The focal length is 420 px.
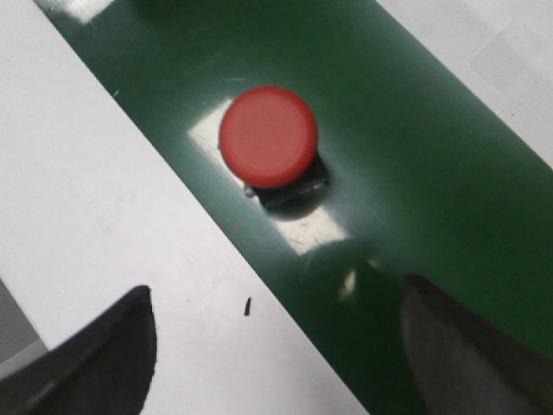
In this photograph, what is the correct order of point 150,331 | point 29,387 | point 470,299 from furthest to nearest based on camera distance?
point 470,299, point 150,331, point 29,387

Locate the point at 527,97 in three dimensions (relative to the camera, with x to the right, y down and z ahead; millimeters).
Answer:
(169, -67, 286)

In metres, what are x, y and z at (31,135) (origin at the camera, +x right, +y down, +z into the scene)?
(-0.186, -0.048, 0.330)

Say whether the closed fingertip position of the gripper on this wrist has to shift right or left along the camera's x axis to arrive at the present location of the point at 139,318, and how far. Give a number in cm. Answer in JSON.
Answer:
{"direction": "left", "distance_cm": 3.4}

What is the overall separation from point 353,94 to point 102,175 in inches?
7.73

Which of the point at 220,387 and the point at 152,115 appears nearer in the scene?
the point at 152,115

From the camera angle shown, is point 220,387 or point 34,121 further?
point 34,121

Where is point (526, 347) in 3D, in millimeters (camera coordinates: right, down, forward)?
(45, 27, 76)

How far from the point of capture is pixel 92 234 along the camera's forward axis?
0.31 m

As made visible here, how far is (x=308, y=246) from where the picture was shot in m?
0.22

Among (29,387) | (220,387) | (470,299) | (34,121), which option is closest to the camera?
(29,387)

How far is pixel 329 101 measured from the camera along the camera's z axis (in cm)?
23.3

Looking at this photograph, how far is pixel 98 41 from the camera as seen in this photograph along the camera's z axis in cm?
25.6

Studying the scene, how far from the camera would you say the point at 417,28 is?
303 mm

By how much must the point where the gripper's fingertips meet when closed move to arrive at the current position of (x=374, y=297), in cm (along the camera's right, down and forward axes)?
(4.8, 1.9, 10.0)

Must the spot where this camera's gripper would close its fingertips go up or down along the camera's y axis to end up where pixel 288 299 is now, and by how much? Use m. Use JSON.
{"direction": "down", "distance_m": 0.021}

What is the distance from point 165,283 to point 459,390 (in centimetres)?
24.8

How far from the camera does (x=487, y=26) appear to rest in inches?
11.65

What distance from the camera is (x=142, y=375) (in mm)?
102

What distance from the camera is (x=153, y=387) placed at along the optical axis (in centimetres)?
29.5

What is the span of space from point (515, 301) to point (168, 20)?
0.24 m

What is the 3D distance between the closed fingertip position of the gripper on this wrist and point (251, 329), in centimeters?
18.6

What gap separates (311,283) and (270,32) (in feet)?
0.47

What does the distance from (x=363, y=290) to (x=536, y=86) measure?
0.625 ft

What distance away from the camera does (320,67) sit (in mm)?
236

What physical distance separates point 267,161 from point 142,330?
63mm

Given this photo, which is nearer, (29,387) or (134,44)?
(29,387)
